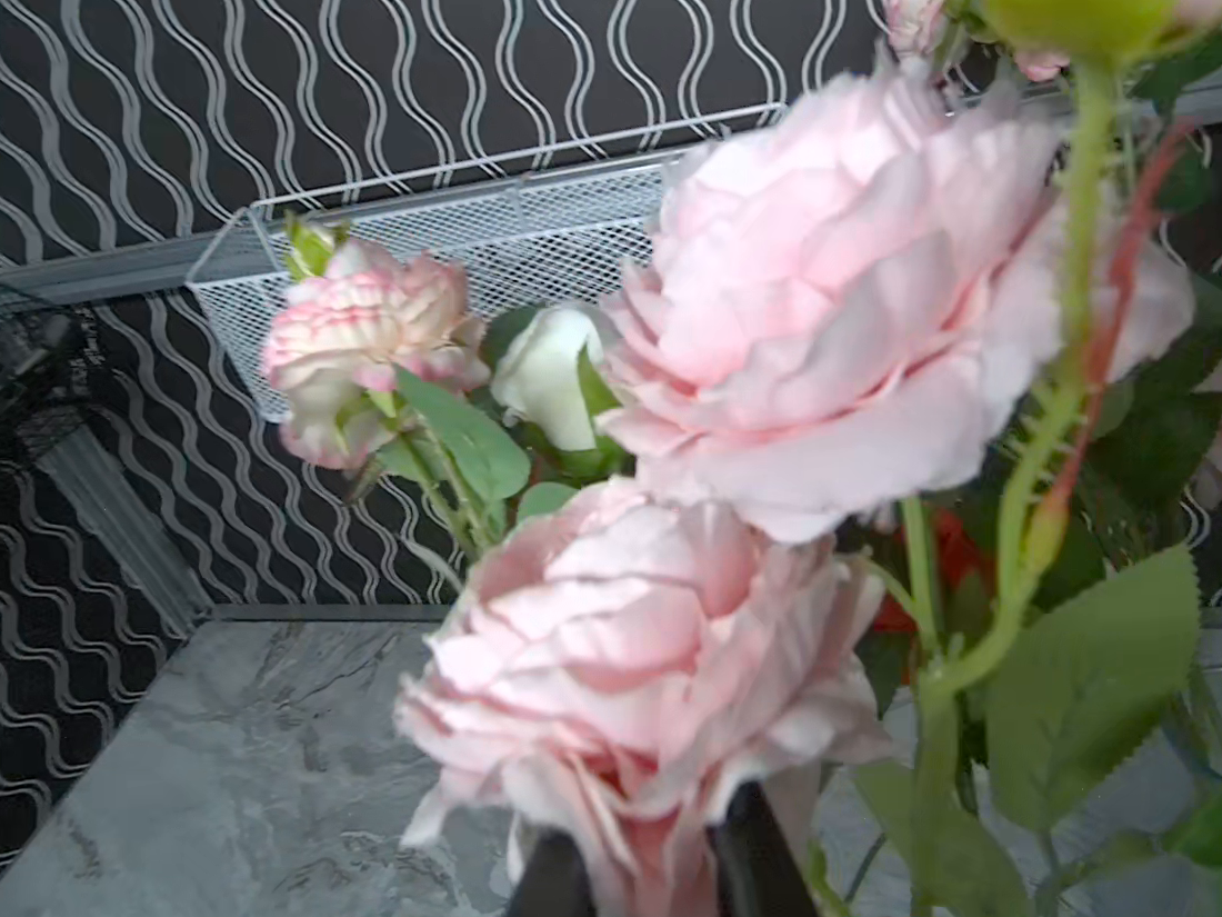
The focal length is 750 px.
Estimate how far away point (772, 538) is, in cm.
10.0
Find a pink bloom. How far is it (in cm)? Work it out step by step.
Location: (648, 675)
Opposite edges: (463, 592), (807, 814)
Size in pixels = √((807 − 463)² + (814 − 592)²) = 409 px
True size ≈ 5.2 cm
Distance = focal length × true size / size in pixels = 750 × 5.2 / 409 = 9.5 cm
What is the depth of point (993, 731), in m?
0.175
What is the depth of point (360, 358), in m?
0.222
